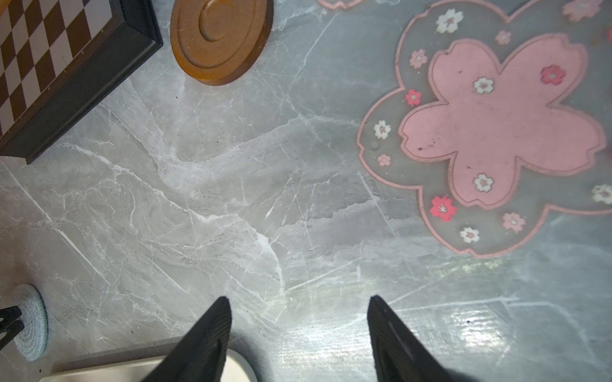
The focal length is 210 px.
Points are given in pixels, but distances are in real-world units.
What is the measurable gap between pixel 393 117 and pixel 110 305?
37.3cm

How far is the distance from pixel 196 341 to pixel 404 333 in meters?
0.067

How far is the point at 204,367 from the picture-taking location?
7.3cm

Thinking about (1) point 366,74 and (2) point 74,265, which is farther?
(2) point 74,265

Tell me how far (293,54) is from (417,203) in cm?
14.8

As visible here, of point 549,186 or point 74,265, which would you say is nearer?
point 549,186

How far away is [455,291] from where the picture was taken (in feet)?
0.463

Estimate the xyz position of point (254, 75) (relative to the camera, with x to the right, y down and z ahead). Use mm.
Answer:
(-40, -93, 195)

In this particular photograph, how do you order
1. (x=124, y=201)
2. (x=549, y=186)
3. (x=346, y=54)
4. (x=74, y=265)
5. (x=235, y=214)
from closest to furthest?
(x=549, y=186) → (x=346, y=54) → (x=235, y=214) → (x=124, y=201) → (x=74, y=265)

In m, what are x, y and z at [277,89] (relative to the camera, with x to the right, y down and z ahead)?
(-0.018, -0.078, 0.186)

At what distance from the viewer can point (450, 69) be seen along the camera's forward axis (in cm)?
14.1

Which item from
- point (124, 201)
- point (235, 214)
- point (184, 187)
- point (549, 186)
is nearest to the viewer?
point (549, 186)

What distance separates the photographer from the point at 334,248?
0.555 ft

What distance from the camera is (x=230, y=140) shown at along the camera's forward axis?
203mm

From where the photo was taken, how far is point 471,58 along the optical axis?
0.137 m

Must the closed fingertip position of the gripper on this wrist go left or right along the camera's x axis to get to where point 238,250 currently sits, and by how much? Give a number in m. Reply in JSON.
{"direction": "left", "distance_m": 0.055}

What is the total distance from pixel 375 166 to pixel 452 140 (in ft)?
0.164

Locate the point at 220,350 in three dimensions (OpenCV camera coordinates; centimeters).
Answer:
(-3.0, 6.0, 8.3)

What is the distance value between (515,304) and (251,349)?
20.1cm

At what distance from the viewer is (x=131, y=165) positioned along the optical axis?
0.830 feet

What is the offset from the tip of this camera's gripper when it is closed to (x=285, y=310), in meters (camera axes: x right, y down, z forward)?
(-0.010, 0.050, 0.090)

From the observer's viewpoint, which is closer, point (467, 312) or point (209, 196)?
point (467, 312)

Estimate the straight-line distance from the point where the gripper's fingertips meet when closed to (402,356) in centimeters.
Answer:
4.4

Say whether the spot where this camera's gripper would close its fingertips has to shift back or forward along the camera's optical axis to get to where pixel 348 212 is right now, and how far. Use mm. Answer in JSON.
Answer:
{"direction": "forward", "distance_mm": 71}

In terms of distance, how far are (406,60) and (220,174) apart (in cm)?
17.7

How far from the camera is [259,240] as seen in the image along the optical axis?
19.3 cm

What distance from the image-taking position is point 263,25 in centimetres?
18.0
